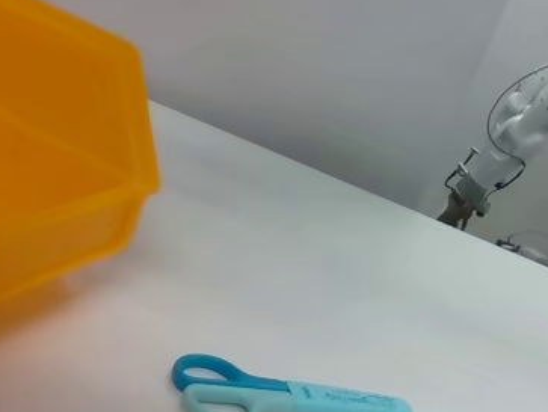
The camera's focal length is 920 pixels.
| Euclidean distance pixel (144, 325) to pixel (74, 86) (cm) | 12.2 |
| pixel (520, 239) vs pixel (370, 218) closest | pixel (370, 218) |
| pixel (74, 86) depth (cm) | 45.5 |
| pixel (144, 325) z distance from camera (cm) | 45.9 |
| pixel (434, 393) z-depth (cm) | 49.6 |
